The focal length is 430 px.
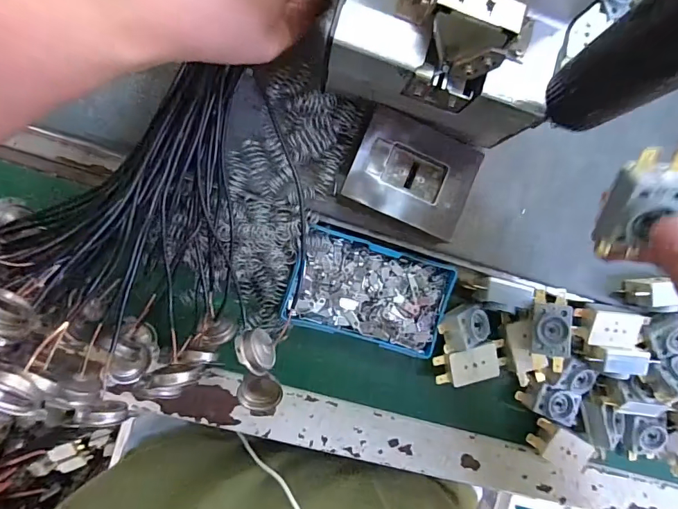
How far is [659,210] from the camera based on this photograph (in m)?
0.182

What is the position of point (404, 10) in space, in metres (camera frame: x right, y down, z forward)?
(0.035, -0.129, 0.223)

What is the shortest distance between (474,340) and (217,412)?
196 millimetres

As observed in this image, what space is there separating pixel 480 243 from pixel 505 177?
5.2 centimetres

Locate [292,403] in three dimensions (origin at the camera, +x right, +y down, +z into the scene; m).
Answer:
(-0.034, 0.112, 0.333)

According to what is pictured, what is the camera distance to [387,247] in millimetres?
317

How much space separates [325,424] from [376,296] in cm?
10.7

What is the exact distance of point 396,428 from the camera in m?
0.339

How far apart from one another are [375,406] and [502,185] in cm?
19.4

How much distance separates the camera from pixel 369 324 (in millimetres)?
316

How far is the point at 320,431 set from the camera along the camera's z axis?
0.335 meters

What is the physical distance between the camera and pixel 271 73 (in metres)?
0.287

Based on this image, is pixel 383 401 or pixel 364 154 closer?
pixel 364 154

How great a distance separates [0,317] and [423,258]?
243 mm

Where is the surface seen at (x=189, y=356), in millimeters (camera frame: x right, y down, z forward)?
(-94, 64, 285)

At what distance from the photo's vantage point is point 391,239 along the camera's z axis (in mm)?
315

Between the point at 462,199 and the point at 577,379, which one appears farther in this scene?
the point at 577,379

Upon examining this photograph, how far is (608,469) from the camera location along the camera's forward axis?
356mm

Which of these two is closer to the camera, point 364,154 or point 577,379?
point 364,154

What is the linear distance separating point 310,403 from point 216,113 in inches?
8.56

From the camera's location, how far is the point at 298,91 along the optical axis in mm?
289
